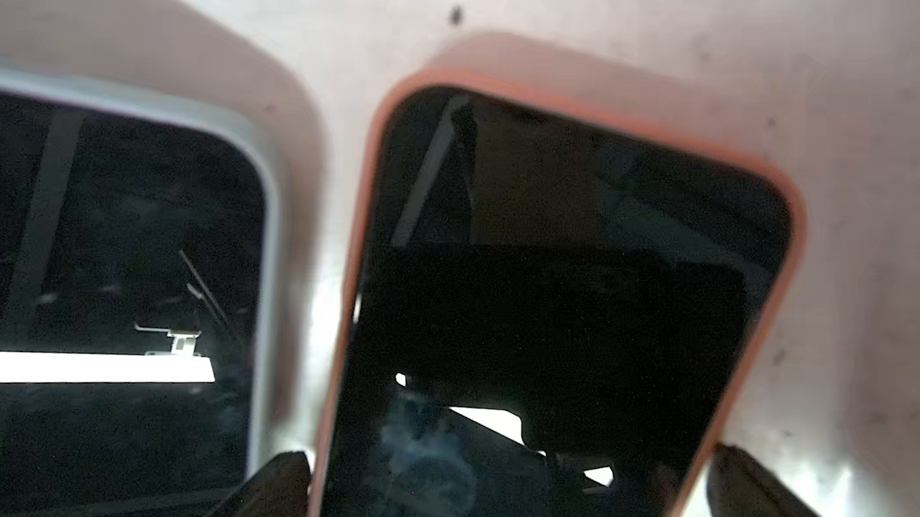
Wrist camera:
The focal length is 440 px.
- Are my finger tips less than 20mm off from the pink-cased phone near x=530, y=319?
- no
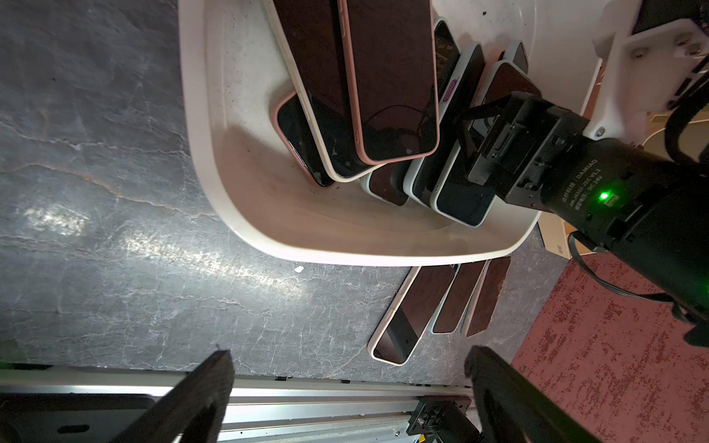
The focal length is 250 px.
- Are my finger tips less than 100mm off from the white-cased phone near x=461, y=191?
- no
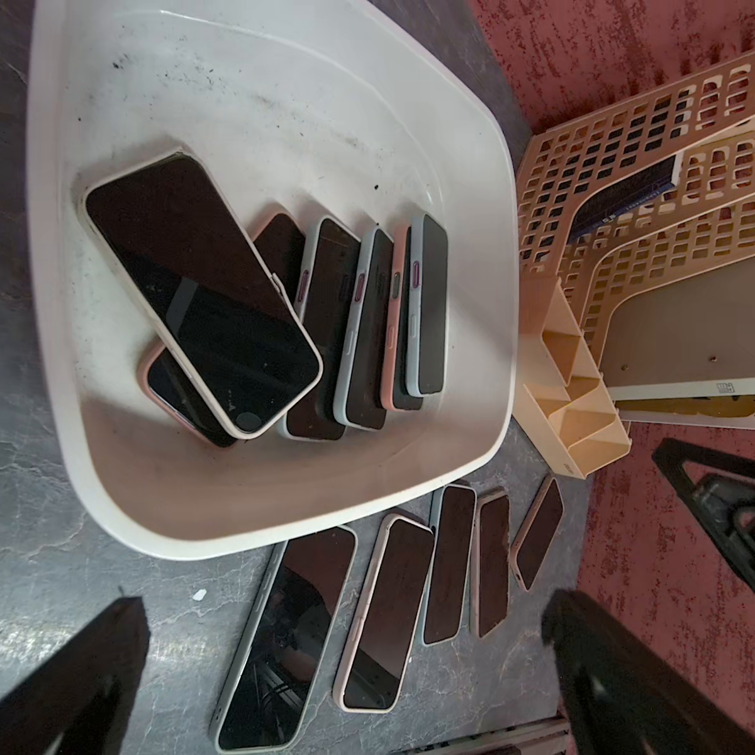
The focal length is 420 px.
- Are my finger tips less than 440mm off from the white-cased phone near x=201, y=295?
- yes
